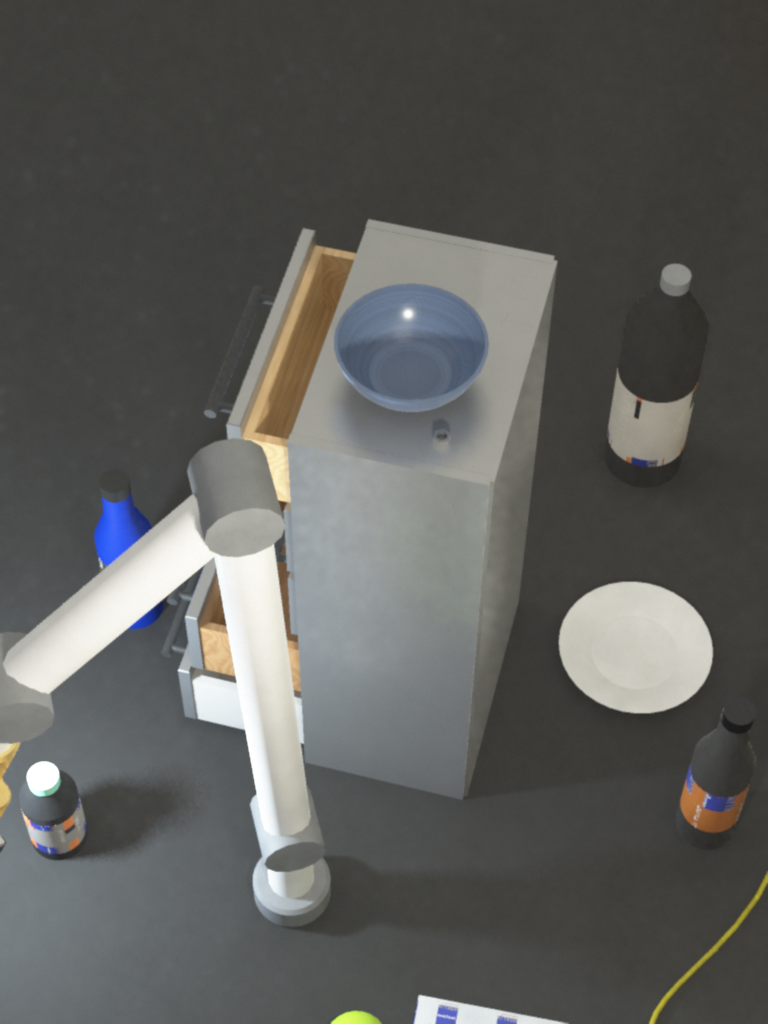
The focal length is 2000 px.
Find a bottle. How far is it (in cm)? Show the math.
Location: (53, 812)
Edge pixels: (25, 819), (80, 802)
Apparent size = sqrt((80 - 25)^2 + (819 - 802)^2) = 58 px
Actual size ≈ 5.4 cm
Distance from the camera = focal length * actual size / apparent size = 2000 * 5.4 / 58 = 186.2 cm
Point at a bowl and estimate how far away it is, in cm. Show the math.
Location: (411, 346)
Edge pixels: (334, 348), (487, 348)
Apparent size = 487 - 334 = 153 px
Actual size ≈ 12.5 cm
Distance from the camera = focal length * actual size / apparent size = 2000 * 12.5 / 153 = 163.4 cm
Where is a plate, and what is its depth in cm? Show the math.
Location: (635, 647)
Edge pixels: (559, 647), (711, 647)
Apparent size = 711 - 559 = 152 px
Actual size ≈ 16.2 cm
Distance from the camera = focal length * actual size / apparent size = 2000 * 16.2 / 152 = 213.2 cm
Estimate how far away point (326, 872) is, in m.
1.96
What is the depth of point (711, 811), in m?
1.95
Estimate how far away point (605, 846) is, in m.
2.02
